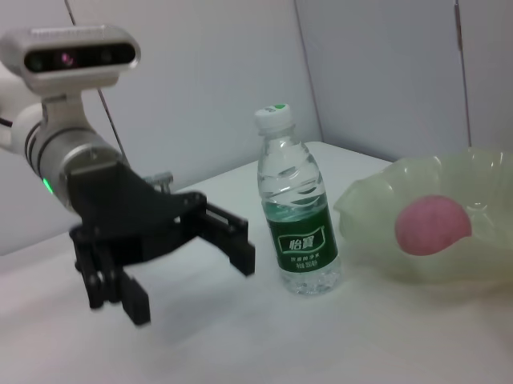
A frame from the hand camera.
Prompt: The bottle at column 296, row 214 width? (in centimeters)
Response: roughly 5.7 cm

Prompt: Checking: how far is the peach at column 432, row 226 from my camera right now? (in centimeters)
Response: Roughly 42.5 cm.

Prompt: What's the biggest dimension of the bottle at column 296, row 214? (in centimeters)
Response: It's about 18.0 cm long.

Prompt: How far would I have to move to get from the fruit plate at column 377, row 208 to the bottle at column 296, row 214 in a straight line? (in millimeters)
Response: About 154 mm.

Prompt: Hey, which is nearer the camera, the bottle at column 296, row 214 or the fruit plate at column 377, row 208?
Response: The bottle is closer to the camera.

